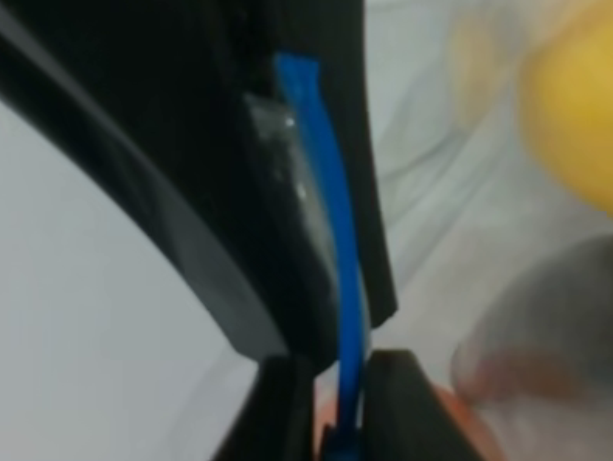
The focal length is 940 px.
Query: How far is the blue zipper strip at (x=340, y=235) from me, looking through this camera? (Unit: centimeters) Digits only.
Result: 10.2
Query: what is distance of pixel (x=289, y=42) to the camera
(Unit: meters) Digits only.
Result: 0.093
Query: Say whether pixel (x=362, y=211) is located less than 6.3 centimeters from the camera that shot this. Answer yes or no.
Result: no
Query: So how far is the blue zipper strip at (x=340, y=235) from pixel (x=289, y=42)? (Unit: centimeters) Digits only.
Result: 2.2
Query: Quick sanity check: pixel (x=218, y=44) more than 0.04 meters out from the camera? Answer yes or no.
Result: yes
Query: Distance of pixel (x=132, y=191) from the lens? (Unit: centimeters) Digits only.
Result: 11.1
